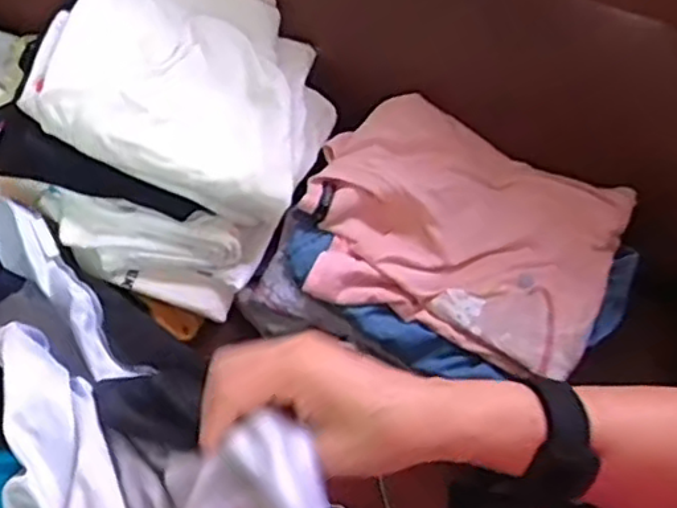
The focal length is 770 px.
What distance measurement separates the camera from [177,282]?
1.949 feet

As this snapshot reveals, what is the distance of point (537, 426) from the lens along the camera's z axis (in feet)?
1.31

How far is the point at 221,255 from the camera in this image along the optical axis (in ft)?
1.92

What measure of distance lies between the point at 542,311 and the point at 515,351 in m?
0.04

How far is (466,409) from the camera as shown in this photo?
0.39m

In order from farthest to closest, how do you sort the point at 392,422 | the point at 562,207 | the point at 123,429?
the point at 562,207
the point at 123,429
the point at 392,422

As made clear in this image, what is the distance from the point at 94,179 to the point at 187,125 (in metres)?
0.08

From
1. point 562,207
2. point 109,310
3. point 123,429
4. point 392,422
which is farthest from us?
point 562,207

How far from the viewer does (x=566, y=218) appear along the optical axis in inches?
24.32

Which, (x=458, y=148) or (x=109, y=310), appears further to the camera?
(x=458, y=148)

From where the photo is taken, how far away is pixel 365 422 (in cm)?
37.6

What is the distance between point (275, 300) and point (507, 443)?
25.1cm

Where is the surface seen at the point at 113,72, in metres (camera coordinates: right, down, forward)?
(-0.168, -0.135, 0.565)

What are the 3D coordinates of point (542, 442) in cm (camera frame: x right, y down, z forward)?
(10.3, 9.6, 39.7)

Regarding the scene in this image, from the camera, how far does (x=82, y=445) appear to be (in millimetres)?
432

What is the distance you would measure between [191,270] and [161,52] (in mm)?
170

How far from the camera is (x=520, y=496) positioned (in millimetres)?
423

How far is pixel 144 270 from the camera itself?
59.4 cm

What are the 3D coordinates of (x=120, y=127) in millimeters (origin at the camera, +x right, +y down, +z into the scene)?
(-157, -91, 550)

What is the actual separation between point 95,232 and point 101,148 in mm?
67

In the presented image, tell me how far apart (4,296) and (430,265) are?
0.34 m

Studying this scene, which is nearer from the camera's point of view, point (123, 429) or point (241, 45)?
point (123, 429)

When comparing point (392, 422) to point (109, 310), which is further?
point (109, 310)
